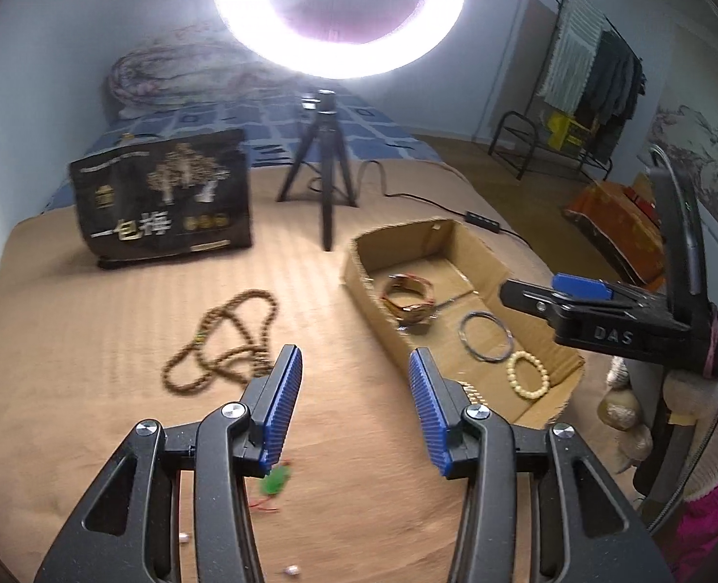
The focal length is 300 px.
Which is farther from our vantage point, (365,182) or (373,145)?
(373,145)

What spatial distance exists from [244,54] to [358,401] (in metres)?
1.08

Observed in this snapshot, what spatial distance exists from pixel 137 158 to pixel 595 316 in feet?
1.40

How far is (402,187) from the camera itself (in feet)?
1.80

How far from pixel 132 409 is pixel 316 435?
18.0 centimetres

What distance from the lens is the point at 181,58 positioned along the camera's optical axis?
625mm

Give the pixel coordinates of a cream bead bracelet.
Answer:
[527, 375]

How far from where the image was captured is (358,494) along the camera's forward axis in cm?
20.9

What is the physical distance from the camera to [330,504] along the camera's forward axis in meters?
0.20

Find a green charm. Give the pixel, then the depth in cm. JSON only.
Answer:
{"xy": [275, 482], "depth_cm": 20.2}

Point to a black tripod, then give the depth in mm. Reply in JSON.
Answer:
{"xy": [323, 166], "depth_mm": 352}

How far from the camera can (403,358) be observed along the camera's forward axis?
268 mm

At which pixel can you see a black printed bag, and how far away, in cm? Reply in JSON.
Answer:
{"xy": [163, 200], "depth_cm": 28.8}

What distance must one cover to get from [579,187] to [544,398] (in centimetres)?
260.7

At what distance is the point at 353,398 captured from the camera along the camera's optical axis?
26.7 centimetres

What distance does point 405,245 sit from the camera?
14.70 inches

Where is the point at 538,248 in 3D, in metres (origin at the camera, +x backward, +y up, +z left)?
(-1.145, 0.181, -0.791)

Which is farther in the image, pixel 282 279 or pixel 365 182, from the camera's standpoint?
pixel 365 182

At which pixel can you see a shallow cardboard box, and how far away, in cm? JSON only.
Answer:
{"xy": [354, 273], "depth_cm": 30.3}

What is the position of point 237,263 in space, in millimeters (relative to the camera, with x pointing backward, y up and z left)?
(-351, 35, 151)

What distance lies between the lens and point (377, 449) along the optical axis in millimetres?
239

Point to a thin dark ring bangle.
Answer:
(484, 336)

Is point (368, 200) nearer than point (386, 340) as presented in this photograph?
No
